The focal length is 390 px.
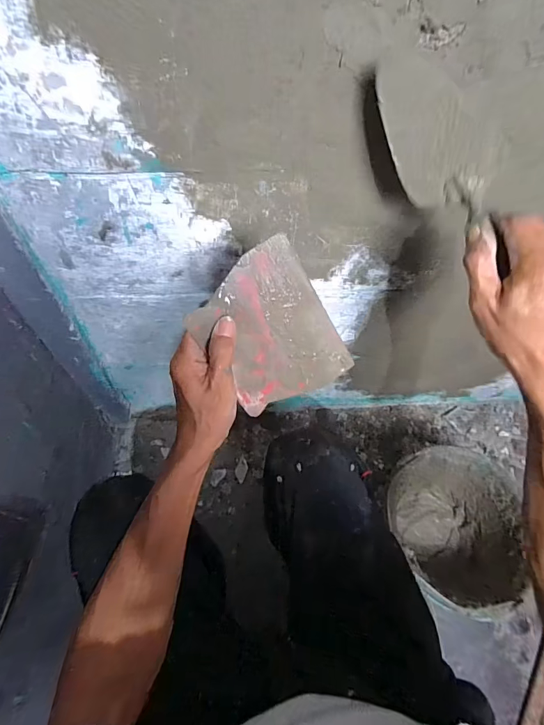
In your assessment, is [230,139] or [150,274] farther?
[150,274]

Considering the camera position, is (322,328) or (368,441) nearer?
(322,328)

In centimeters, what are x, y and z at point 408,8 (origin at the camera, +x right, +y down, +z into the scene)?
(11.1, -29.0, 29.6)

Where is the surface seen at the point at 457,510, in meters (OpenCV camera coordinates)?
(0.404, 0.318, 0.889)

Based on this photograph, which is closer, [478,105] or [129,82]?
[129,82]

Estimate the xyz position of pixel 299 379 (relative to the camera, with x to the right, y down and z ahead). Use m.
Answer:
(0.030, 0.017, 0.438)

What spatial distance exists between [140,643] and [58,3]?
1.775 ft

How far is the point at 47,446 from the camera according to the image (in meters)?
0.601

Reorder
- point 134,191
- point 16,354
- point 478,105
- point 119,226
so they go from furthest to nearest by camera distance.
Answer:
1. point 16,354
2. point 119,226
3. point 134,191
4. point 478,105

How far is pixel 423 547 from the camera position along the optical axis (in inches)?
33.90

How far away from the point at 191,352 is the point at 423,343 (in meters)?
0.543

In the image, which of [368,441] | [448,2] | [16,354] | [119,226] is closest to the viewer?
[448,2]

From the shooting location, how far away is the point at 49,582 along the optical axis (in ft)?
1.987

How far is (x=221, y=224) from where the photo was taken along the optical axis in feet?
1.545

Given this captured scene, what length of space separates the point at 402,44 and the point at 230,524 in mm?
866

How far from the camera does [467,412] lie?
3.281ft

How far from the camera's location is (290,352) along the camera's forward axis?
0.423 meters

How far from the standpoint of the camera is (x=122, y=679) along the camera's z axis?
14.16 inches

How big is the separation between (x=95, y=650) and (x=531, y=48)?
2.140 feet

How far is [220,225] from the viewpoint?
1.552ft

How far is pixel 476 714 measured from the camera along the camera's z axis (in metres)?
0.458

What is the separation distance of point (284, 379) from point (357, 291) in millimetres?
246

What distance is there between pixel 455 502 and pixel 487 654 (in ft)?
0.853
